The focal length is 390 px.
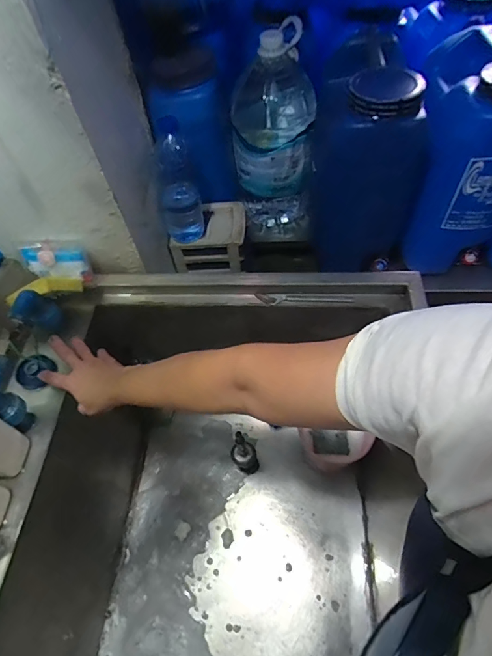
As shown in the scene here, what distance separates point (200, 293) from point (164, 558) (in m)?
0.550

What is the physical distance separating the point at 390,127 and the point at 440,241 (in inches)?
12.49

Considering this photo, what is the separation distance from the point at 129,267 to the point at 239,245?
25.3cm

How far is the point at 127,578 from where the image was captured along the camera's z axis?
78.4cm

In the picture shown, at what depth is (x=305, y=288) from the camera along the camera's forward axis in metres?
0.658

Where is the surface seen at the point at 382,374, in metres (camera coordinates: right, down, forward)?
(0.092, 0.031, 0.264)

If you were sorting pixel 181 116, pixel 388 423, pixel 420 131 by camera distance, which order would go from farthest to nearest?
pixel 181 116 → pixel 420 131 → pixel 388 423

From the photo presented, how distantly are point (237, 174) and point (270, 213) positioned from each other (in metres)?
0.135

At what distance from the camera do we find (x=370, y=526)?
81.1 centimetres

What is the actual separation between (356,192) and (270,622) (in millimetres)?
895

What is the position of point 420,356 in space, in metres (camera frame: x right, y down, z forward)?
(0.109, 0.018, 0.244)

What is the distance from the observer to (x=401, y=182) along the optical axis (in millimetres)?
800

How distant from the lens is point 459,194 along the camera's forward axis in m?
0.743

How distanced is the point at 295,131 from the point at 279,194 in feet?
0.478

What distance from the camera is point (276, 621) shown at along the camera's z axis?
737 mm

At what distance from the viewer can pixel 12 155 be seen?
0.535 metres

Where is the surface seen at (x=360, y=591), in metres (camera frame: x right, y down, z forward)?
(0.220, 0.505, 0.748)

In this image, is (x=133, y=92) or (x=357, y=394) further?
(x=133, y=92)

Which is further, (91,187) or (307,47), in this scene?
(307,47)

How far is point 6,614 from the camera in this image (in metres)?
0.693

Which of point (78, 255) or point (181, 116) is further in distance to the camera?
point (181, 116)

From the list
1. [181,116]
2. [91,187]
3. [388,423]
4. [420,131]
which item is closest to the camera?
[388,423]

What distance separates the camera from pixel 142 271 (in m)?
0.710
